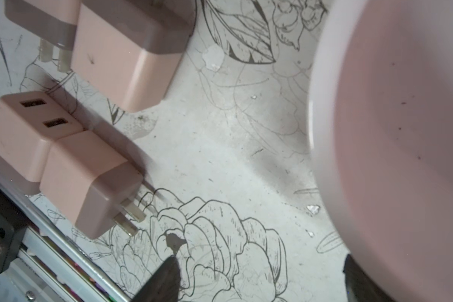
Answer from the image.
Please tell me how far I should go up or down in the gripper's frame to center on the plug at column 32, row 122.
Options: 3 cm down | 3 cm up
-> 3 cm up
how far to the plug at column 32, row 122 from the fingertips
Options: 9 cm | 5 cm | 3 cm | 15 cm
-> 15 cm
